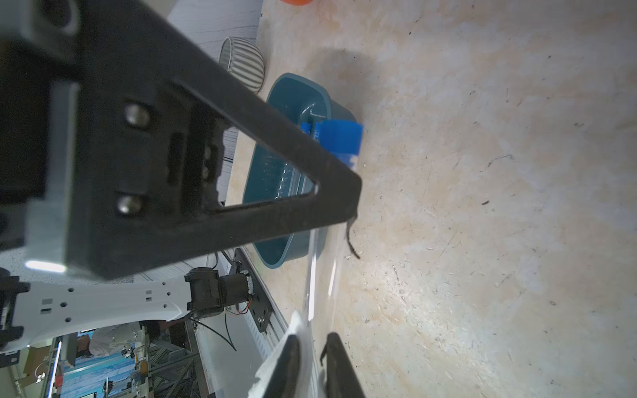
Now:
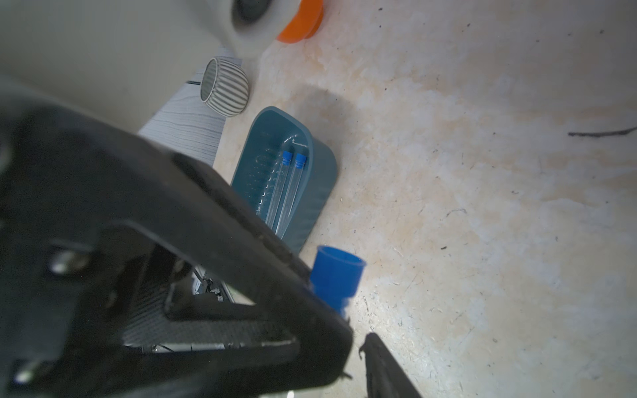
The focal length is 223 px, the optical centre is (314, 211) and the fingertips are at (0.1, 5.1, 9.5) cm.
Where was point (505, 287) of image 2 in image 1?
[566, 240]
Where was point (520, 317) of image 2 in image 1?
[587, 273]
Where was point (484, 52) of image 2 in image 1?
out of view
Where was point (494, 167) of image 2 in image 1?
[550, 98]
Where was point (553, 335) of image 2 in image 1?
[634, 292]
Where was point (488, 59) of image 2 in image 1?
out of view
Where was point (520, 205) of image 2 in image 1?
[586, 139]
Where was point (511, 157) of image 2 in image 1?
[573, 82]
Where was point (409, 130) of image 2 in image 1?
[440, 74]
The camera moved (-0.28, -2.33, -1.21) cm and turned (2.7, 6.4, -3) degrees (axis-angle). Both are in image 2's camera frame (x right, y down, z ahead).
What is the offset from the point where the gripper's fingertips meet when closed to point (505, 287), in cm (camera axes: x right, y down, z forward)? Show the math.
In image 1: (566, 240)
Lens distortion: small, but non-square pixels can throw off triangulation
Depth ≈ 18.1 cm
Right of the camera ≈ 15.5 cm
Down from the camera ≈ 5.8 cm
From the fingertips = (right, down, depth) - fingertips = (15.5, 5.8, 18.1) - (0.1, 5.1, 9.5) = (15.4, 0.7, 8.6) cm
Between the fingers? no
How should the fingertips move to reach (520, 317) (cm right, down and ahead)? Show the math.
In image 1: (587, 273)
Lens distortion: small, but non-square pixels can throw off triangulation
Depth ≈ 17.4 cm
Right of the camera ≈ 16.1 cm
Down from the camera ≈ 7.7 cm
From the fingertips = (right, down, depth) - fingertips = (16.1, 7.7, 17.4) - (0.1, 5.1, 9.5) = (16.0, 2.6, 7.9) cm
Between the fingers? no
